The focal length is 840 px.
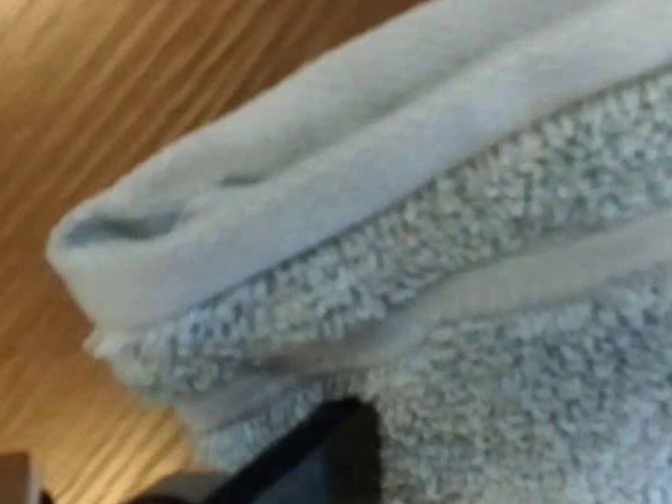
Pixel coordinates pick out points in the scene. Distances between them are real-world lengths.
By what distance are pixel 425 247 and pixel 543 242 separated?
0.70 inches

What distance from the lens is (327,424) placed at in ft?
0.43

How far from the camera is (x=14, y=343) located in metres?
0.15

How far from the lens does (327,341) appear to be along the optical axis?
0.13 m

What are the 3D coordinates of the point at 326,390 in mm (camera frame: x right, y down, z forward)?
(-1, 23, 140)

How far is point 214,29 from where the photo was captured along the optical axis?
0.415ft

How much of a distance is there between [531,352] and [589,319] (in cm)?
1.0

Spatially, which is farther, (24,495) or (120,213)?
(120,213)

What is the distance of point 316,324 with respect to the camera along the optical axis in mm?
130

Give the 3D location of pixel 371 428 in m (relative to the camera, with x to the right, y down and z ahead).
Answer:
(0.006, 0.029, 0.137)

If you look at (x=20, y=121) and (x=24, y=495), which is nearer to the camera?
(x=24, y=495)

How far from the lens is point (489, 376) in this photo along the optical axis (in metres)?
0.13

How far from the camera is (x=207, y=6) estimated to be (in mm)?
125

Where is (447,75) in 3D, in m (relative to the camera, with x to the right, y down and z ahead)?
(0.016, -0.025, 0.120)

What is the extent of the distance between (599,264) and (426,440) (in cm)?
4.1

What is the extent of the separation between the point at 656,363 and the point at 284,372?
0.197 feet

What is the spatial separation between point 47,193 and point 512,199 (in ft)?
0.24

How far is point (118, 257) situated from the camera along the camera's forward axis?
13.2 centimetres

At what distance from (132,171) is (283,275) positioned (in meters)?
0.03

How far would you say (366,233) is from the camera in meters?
0.13
